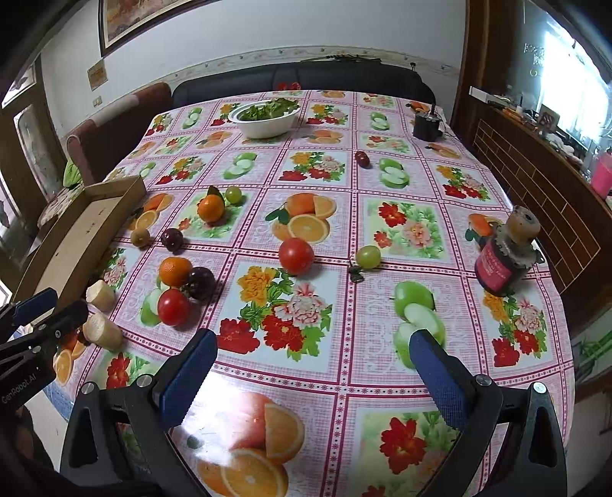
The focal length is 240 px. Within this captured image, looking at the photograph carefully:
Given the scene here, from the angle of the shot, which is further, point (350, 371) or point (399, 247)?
point (399, 247)

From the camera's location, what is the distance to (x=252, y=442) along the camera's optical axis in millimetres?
124

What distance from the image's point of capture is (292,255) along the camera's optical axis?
20.5cm

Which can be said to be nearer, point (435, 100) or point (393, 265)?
point (393, 265)

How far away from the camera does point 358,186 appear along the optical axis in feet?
1.020

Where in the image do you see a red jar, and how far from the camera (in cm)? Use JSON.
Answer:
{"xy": [501, 263], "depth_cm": 17.1}

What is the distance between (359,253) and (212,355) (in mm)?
159

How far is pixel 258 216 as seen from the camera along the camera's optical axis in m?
0.276

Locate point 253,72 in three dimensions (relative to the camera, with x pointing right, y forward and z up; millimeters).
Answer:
(-398, 1155, 1281)

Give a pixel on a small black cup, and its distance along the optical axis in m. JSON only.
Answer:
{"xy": [427, 126], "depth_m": 0.402}

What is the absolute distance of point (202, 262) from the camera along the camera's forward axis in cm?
23.4

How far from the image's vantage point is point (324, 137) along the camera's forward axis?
420 millimetres

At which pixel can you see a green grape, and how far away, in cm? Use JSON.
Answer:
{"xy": [369, 255], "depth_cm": 21.3}

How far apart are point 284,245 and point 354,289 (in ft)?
0.243

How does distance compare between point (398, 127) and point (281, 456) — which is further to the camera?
point (398, 127)

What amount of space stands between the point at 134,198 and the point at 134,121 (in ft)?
4.865

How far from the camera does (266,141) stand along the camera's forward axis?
0.410 meters

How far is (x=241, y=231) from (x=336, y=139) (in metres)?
0.285

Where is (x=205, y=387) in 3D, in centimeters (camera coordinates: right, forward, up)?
(-8.2, 15.0, -9.6)

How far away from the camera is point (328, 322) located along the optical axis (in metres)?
0.188
